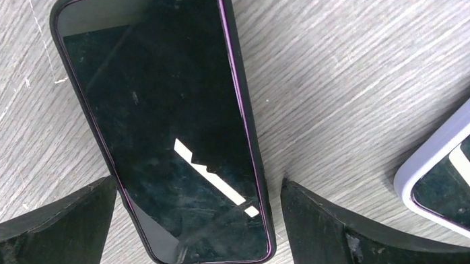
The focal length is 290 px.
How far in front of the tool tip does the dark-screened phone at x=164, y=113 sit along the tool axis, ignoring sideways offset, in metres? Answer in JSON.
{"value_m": 0.015}

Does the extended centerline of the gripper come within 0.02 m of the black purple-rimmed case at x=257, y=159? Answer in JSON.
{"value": false}

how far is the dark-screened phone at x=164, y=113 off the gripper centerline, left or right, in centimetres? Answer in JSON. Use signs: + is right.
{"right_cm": -1.4}

